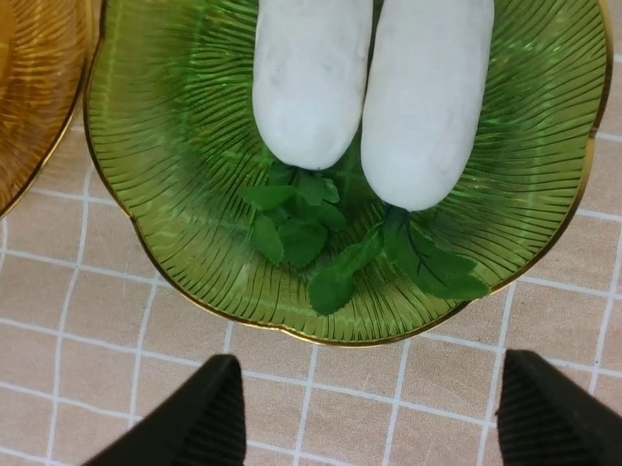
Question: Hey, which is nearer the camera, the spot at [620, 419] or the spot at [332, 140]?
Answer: The spot at [620, 419]

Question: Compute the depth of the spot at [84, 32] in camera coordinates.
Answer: 31.4 cm

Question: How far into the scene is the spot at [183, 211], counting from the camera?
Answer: 32.5 cm

